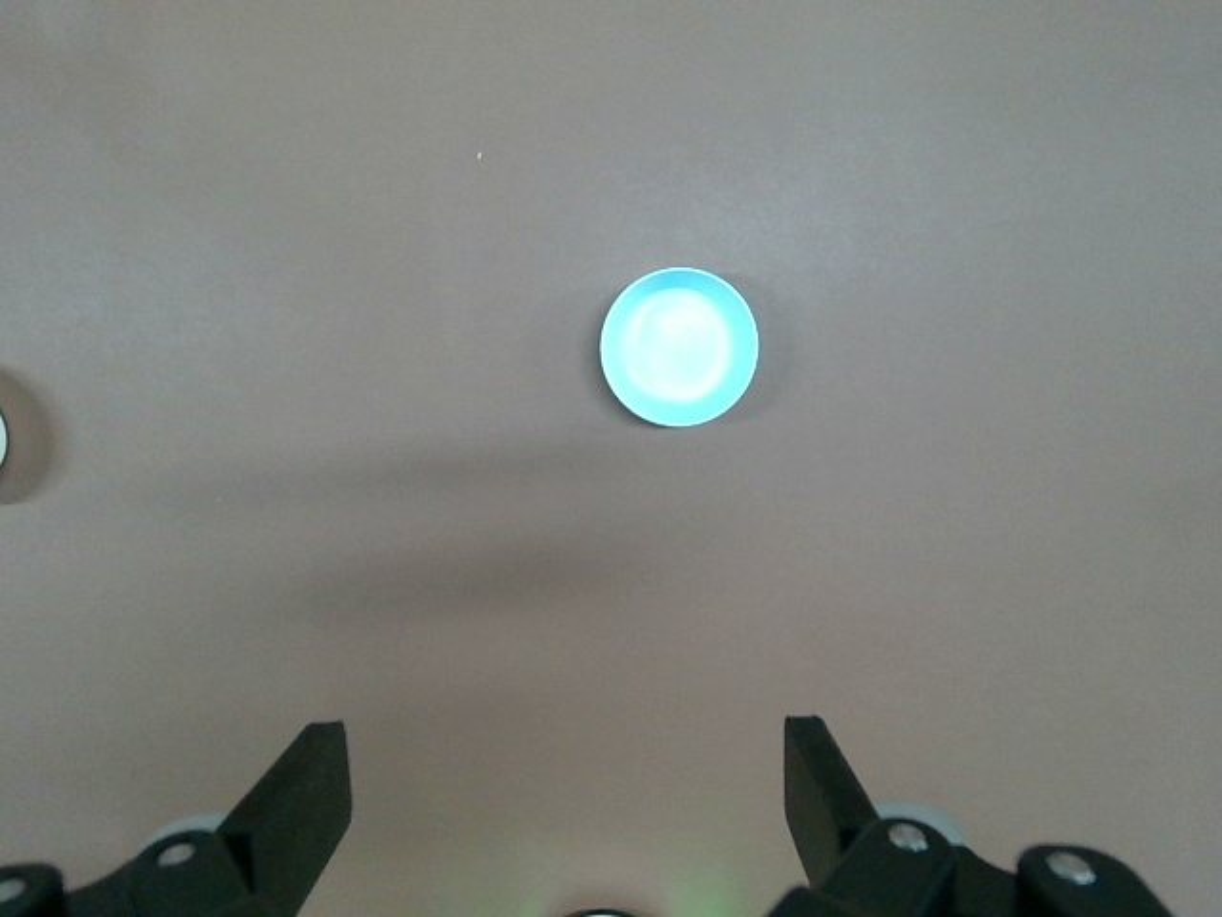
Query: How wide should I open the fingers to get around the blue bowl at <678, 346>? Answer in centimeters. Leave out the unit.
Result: 12.3
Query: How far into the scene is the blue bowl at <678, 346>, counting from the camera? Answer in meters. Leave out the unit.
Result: 0.591
